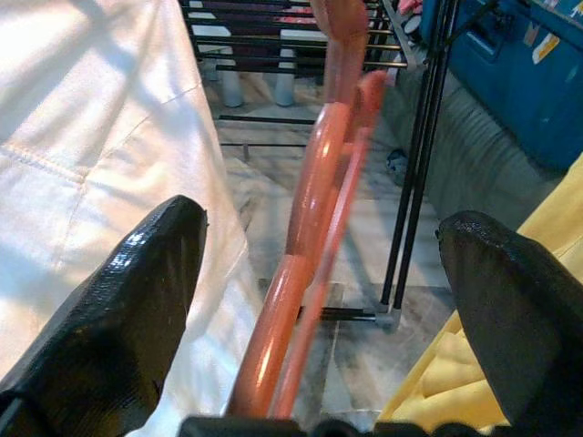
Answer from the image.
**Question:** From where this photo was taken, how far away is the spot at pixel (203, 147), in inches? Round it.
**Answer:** 11 inches

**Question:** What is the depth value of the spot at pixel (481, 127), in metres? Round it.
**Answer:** 0.78 metres

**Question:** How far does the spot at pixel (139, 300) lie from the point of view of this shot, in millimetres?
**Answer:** 64 millimetres

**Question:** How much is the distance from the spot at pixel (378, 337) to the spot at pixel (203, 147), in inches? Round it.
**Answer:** 29 inches

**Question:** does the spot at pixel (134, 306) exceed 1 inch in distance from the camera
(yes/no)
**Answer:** yes

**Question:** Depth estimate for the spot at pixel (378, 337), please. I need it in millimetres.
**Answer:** 873 millimetres

